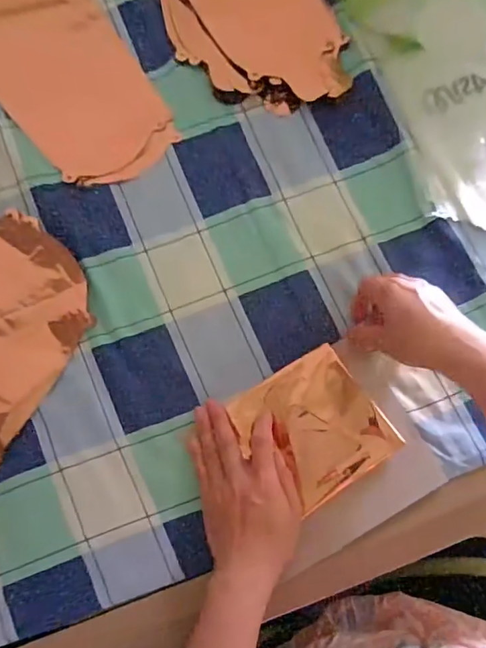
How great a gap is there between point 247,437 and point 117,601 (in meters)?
0.182

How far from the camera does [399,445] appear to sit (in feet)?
1.297

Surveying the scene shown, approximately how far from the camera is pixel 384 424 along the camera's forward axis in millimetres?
402

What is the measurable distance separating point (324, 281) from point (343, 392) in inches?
4.62

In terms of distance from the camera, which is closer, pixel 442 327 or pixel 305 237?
pixel 442 327

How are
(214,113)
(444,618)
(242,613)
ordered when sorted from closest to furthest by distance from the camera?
(242,613)
(444,618)
(214,113)

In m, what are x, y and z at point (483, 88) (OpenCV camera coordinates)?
(0.270, -0.248, 0.554)

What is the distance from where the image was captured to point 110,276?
0.496m

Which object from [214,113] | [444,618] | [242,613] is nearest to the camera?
[242,613]

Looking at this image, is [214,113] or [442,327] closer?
[442,327]

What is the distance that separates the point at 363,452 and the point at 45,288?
33.7 centimetres

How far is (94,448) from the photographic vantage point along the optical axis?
0.429 meters

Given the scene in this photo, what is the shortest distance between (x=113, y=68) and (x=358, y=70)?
254 millimetres

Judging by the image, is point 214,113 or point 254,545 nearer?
point 254,545

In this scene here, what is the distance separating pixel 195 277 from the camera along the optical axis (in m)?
0.489

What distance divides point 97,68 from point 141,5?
0.299ft

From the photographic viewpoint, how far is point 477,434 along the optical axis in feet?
1.299

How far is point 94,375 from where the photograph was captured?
0.458 meters

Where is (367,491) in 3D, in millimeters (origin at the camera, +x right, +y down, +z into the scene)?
(112, 150, 385)

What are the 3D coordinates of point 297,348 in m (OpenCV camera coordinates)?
(0.054, 0.028, 0.449)

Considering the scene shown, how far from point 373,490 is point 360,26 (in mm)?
473

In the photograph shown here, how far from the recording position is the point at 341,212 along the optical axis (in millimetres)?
498

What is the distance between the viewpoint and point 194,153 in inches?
21.27
